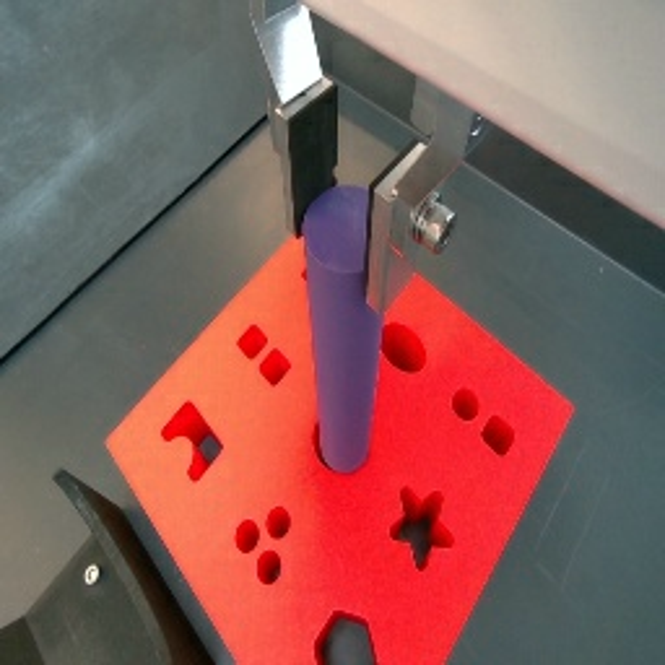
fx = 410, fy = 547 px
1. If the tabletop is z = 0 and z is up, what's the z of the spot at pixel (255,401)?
~4.8 centimetres
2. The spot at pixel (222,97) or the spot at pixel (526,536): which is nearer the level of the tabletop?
the spot at pixel (526,536)
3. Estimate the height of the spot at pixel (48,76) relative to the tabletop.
~9.4 centimetres
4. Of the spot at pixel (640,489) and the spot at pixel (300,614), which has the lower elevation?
the spot at pixel (640,489)
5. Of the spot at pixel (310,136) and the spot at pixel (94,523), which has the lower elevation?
the spot at pixel (94,523)
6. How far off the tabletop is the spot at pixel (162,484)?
~4.8 centimetres
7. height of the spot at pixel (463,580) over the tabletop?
~4.9 centimetres
